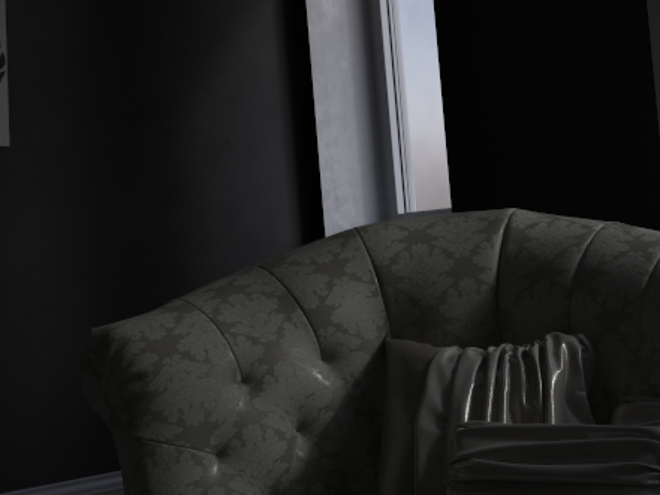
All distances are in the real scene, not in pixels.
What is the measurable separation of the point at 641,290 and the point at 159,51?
261 centimetres

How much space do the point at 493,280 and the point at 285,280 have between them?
0.51 m

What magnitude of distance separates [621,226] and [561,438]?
77 centimetres

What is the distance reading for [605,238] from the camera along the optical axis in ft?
10.5

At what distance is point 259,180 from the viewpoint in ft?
17.4

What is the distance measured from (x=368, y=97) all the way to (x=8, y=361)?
1792mm

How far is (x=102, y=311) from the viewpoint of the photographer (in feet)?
16.2

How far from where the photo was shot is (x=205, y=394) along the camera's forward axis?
3.04m

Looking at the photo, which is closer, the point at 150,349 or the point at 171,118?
the point at 150,349

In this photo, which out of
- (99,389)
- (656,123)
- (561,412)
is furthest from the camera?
(656,123)

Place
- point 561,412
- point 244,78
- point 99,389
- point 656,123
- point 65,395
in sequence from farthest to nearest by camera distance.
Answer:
point 244,78
point 65,395
point 656,123
point 99,389
point 561,412

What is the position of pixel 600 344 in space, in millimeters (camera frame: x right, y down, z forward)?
(627, 226, 3053)

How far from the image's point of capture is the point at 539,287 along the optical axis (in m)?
3.20

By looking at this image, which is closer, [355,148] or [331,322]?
[331,322]

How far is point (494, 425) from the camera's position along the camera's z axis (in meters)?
2.78

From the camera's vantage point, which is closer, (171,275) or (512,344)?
(512,344)

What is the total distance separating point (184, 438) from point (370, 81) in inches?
109

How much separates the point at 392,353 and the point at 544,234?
1.60 ft

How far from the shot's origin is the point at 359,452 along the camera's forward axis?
3.20m

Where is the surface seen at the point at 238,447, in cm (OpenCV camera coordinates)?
(-20, 45, 306)

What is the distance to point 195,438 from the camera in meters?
3.01

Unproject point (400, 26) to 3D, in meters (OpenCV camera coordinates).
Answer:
(0.29, -0.91, 5.39)

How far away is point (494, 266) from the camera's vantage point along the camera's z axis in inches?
129
